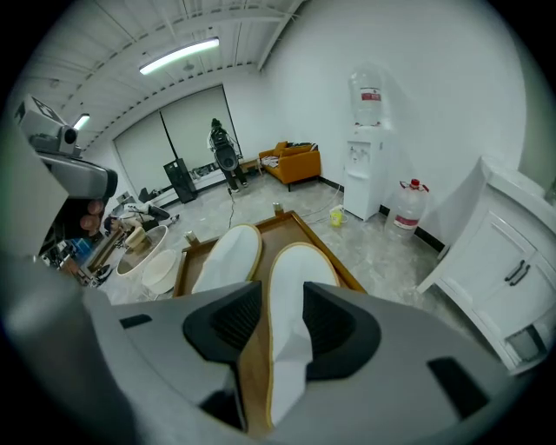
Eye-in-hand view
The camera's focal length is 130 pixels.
The estimated depth of the surface at (295, 292) from the camera is 16.5 cm.
Looking through the camera, the surface at (368, 220) is about 119.9 cm away.
Of the surface at (321, 150) and the surface at (220, 266), the more distant from the viewpoint is the surface at (321, 150).
The surface at (366, 129) appears at a camera distance of 79.4 cm.
The surface at (202, 125) lies at roughly 267.7 cm from the camera.
